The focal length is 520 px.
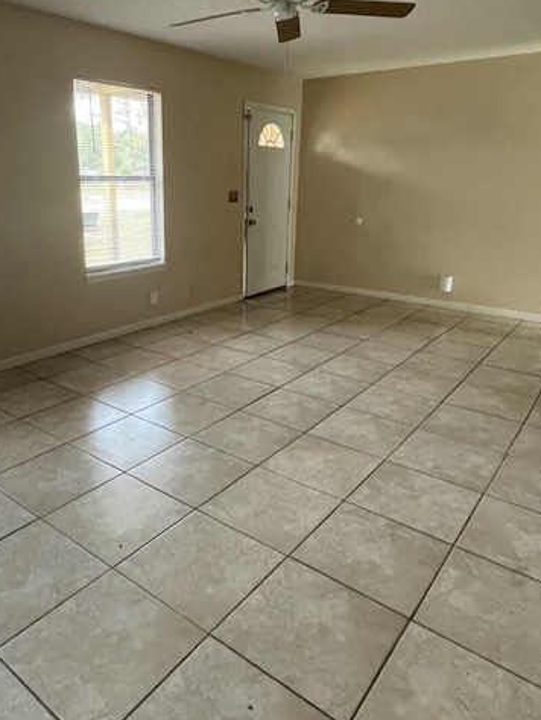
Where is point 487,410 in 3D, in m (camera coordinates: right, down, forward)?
(1.28, 0.30, 3.33)

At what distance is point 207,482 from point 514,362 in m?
2.84

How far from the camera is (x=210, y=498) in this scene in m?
2.32

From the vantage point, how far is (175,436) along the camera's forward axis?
284cm

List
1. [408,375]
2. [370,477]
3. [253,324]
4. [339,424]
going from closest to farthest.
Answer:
[370,477], [339,424], [408,375], [253,324]

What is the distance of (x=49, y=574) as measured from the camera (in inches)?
72.4

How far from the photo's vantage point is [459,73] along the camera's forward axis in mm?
5145

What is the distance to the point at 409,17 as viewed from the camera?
3647 mm

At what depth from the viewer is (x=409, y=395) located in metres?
3.51

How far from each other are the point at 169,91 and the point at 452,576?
4.27 metres

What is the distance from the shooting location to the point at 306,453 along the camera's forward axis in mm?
2746

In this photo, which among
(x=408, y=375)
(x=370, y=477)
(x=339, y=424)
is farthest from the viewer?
(x=408, y=375)

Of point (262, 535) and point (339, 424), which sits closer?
point (262, 535)

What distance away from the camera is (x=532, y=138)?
4.96m

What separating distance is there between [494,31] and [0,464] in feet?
15.1

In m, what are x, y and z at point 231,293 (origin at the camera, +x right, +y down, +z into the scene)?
(-0.47, -0.76, 5.77)

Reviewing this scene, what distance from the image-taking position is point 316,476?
2.54 m

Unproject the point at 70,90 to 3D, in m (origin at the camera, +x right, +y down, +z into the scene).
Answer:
(-1.50, -2.02, 3.62)

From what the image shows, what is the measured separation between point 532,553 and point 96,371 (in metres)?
2.85

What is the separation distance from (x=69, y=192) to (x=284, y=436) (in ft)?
8.27

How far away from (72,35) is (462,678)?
4.31m

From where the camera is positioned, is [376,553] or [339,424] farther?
[339,424]

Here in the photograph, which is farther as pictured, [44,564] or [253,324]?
[253,324]
